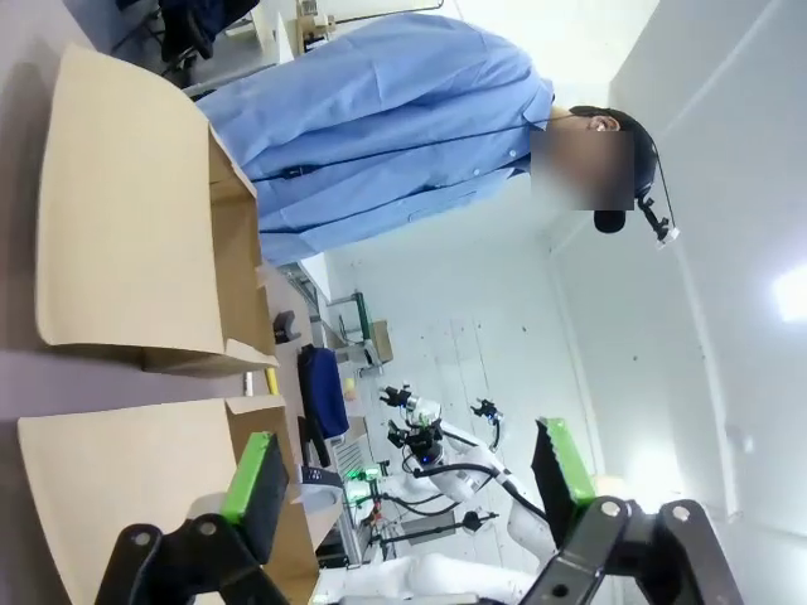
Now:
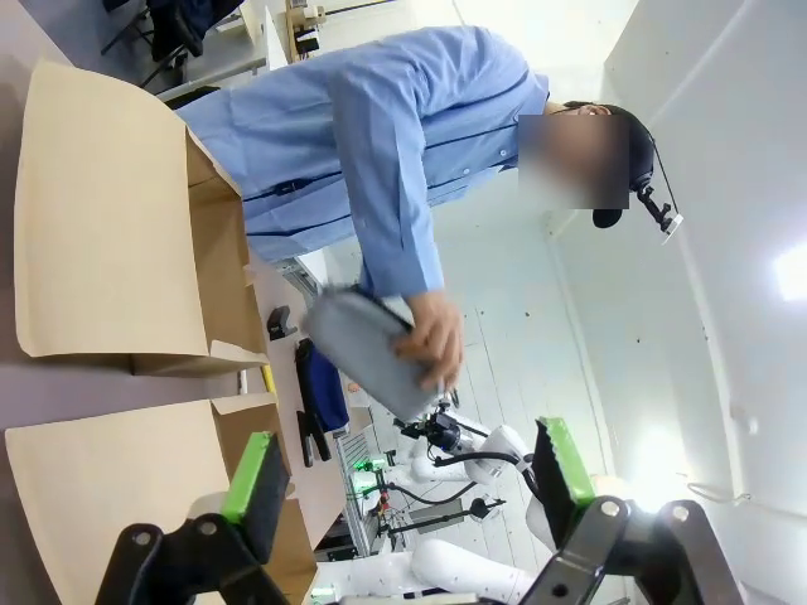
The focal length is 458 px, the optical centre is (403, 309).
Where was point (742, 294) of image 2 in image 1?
[740, 314]
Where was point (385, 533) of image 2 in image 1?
[376, 543]
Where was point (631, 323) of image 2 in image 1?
[628, 341]
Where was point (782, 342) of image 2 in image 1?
[779, 363]
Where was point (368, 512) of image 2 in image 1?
[361, 521]
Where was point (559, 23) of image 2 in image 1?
[567, 40]
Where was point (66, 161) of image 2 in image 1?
[91, 148]
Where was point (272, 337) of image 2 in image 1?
[277, 341]
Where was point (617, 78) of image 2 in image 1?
[623, 98]
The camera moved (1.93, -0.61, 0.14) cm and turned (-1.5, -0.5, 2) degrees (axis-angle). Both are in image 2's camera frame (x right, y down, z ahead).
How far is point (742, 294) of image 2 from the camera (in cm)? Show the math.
Match in image 1: (740, 314)
Lens distortion: too large to triangulate
Depth ≈ 163.4 cm
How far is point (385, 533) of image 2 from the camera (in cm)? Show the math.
Match in image 1: (376, 543)
Lens distortion: too large to triangulate
Depth ≈ 226.8 cm
